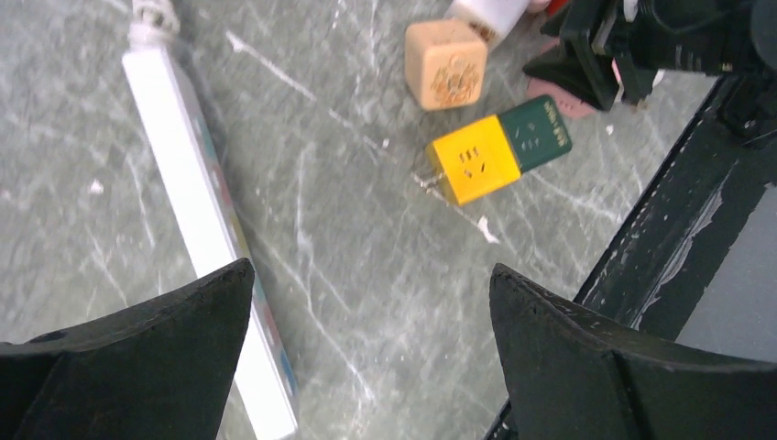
- the white power strip at (x=160, y=84) left/right from fingers: Left 15.5cm
- sideways move to the tan socket cube at (x=446, y=50): Right 5.1cm
- the tan socket cube at (x=446, y=50) depth from viewpoint: 31.3cm
